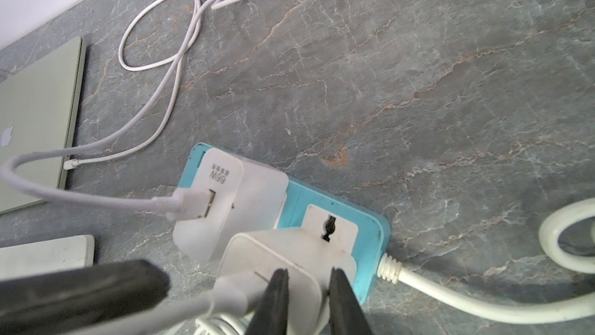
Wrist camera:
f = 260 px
[request] how to center the jaws on the white adapter block at (248, 186)? left or right, up or down, how much
Use millimetres. Answer in JSON. Use signs: + is left and up.
[reply] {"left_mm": 33, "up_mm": 1}
[request] How far left or right of the fingertips is the turquoise plastic power strip at (302, 195)? Use millimetres. Answer in JSON. Count left as positive.
[reply] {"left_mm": 3}
[request] remaining fingertip advance to the turquoise plastic power strip at (302, 195)? Use millimetres. Answer in JSON.
[reply] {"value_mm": 66}
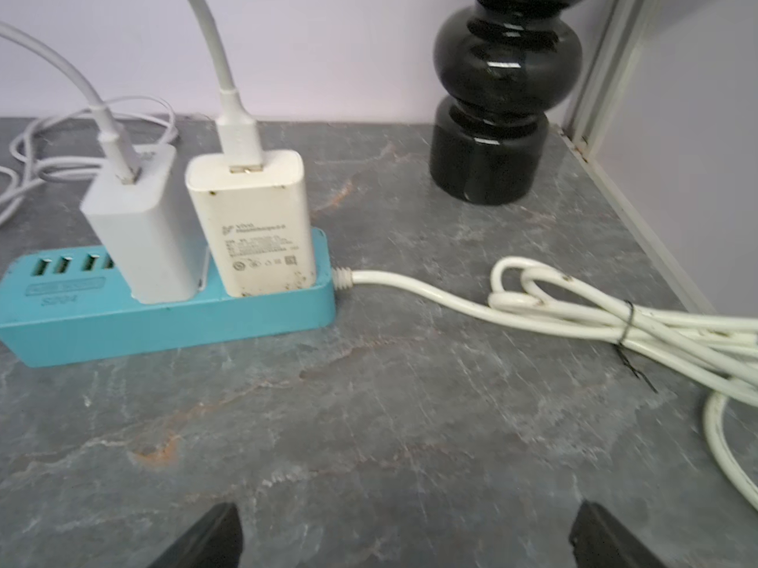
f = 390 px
[request] how to center the jaws on the teal power strip at (62, 313)? left or right, up or down, how much
Use millimetres. Answer in JSON. Use signs: + is left and up.
[reply] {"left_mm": 162, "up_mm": 4}
[request] remaining fingertip advance to the teal power strip at (62, 313)? Use millimetres. Answer in JSON.
[reply] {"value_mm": 100}
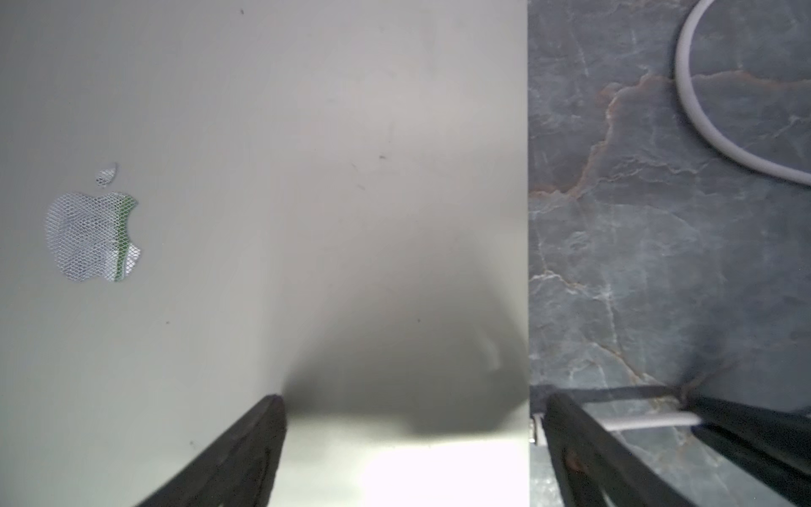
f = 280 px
[request] how to center the jaws on the Apple logo at (91, 245)? left or right, up or down, how much
Use millimetres. Answer in JSON. Positive means left and up.
[reply] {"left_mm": 107, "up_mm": 46}
[request] remaining fingertip advance to the Apple logo at (91, 245)? Use millimetres. Answer in JSON.
[reply] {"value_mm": 24}
